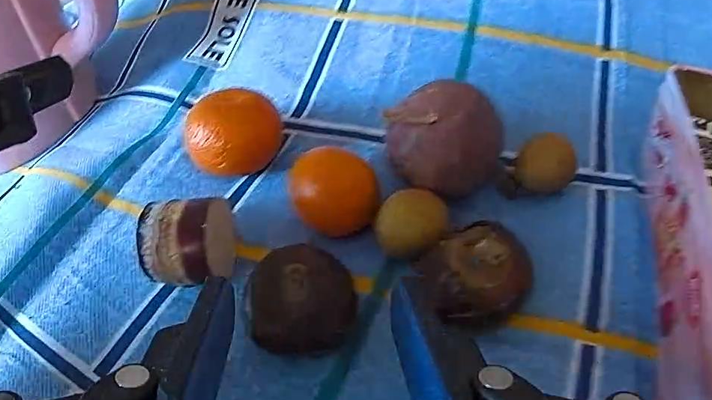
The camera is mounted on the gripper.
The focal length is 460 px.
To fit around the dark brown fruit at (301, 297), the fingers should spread 3.4 centimeters.
